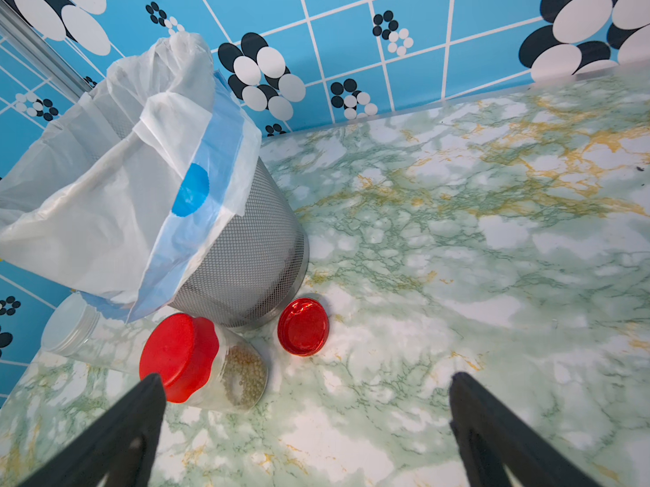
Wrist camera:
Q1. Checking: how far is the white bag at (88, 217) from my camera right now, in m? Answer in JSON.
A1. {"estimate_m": 0.197}

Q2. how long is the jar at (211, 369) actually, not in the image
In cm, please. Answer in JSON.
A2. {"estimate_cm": 13.5}

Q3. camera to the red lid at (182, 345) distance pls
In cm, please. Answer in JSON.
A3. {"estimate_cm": 26.5}

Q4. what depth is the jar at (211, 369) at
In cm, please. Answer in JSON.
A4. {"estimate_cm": 27.0}

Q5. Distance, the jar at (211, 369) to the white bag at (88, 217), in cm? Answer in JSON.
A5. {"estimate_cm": 16.1}

